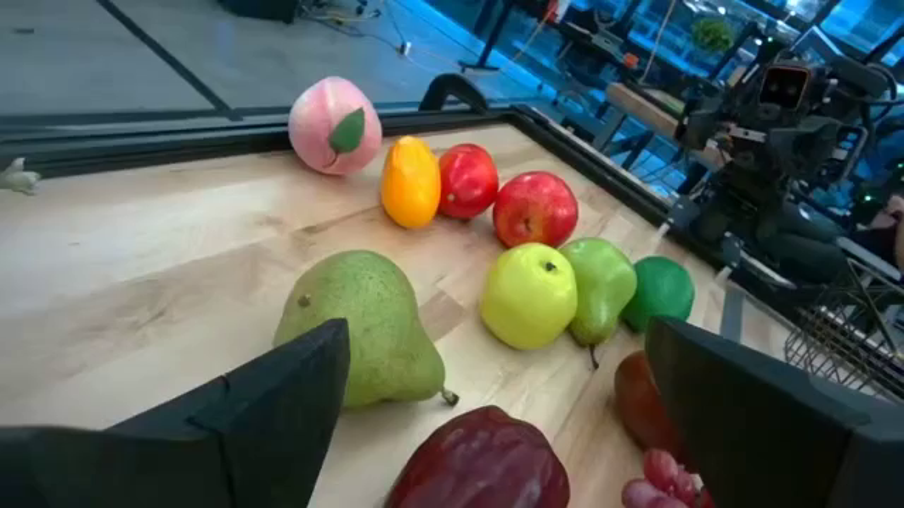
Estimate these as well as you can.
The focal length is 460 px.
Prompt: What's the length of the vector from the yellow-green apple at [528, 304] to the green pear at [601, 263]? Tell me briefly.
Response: Somewhere around 4 inches.

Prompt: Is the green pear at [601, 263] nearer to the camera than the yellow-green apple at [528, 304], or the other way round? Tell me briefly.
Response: I'd say the yellow-green apple.

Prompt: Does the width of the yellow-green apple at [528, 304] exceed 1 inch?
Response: yes

